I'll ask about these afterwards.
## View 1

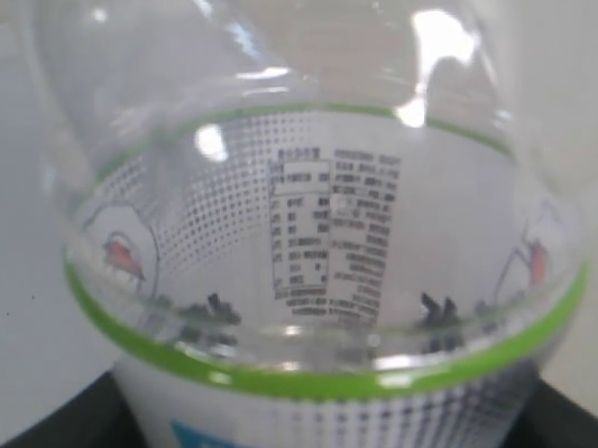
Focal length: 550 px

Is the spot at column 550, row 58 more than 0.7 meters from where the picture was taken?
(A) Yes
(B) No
B
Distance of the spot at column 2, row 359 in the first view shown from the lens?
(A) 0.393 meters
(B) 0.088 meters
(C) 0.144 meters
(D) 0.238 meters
D
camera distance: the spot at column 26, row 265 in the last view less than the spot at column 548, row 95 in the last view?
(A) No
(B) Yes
B
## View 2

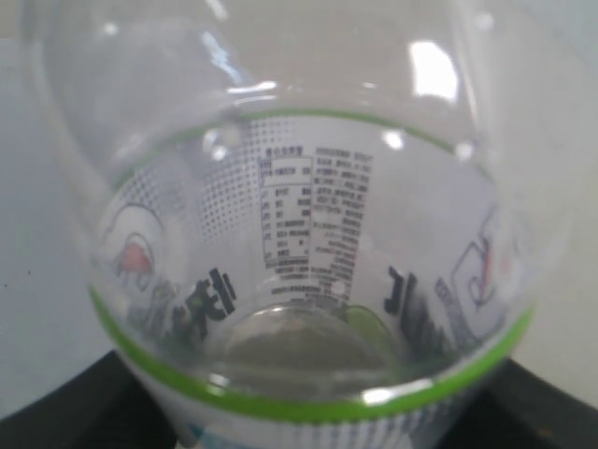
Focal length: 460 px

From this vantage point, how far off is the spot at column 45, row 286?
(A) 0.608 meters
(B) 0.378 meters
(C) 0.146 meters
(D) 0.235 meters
D
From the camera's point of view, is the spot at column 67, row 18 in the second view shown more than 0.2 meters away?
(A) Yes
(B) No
A
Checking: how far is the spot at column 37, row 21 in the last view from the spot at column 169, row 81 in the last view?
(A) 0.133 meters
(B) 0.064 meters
A
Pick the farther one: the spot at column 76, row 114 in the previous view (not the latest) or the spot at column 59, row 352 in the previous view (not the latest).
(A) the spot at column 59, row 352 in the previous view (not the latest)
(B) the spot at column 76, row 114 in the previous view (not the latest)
B
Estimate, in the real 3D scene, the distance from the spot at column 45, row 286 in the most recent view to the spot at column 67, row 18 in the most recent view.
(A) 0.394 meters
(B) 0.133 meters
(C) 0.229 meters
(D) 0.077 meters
C
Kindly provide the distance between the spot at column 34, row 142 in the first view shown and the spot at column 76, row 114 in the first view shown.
0.028 meters
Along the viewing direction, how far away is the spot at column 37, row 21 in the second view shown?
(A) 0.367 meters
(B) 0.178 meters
A
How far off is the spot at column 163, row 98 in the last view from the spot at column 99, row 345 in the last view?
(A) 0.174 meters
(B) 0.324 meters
A
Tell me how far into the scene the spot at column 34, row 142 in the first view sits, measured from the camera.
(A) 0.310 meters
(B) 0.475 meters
A
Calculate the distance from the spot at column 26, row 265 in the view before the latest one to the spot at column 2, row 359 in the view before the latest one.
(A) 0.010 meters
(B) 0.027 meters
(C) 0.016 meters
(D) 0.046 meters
D
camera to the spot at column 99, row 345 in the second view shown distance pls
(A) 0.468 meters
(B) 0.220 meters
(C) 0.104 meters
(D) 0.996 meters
B
